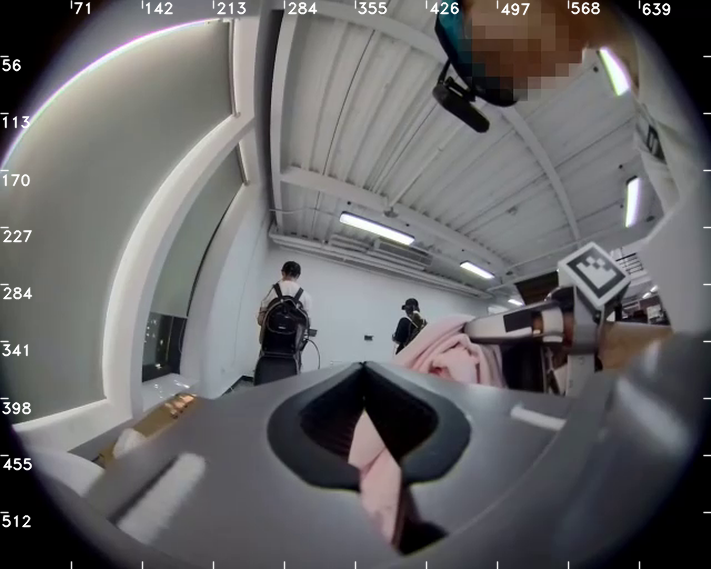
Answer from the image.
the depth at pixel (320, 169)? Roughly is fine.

172 cm.

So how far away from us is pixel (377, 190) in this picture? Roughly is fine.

196 cm.

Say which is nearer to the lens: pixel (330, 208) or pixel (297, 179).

Pixel (297, 179).

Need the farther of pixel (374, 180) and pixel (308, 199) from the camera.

Pixel (308, 199).

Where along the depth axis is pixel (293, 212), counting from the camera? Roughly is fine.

246 cm.

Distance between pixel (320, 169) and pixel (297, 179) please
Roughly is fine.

30 cm.

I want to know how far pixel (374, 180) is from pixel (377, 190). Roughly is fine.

15 cm.

